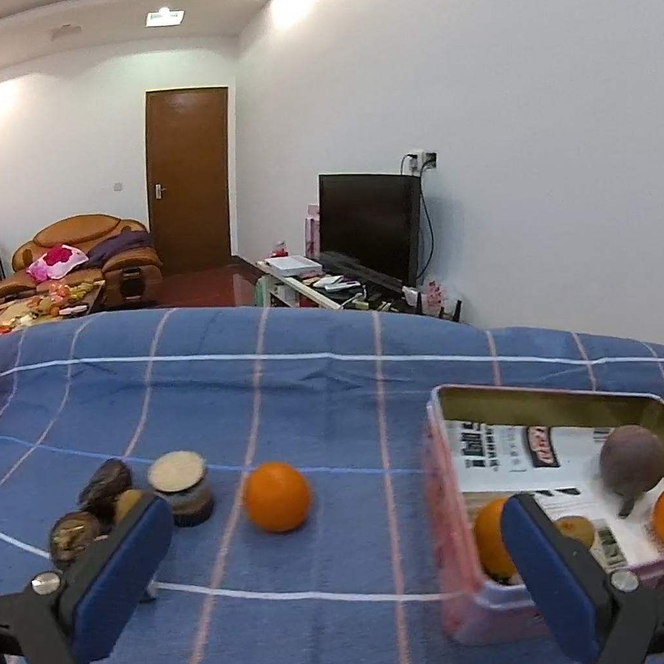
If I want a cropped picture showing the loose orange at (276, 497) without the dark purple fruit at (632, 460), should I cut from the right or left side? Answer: right
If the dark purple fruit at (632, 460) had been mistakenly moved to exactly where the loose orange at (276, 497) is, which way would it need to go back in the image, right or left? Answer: right
